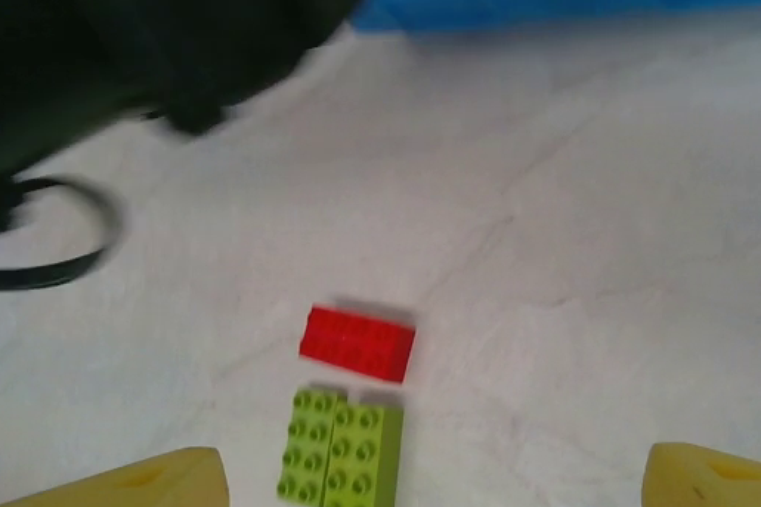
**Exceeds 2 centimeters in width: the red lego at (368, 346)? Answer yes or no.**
Yes.

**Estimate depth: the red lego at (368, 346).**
About 31.3 centimeters.

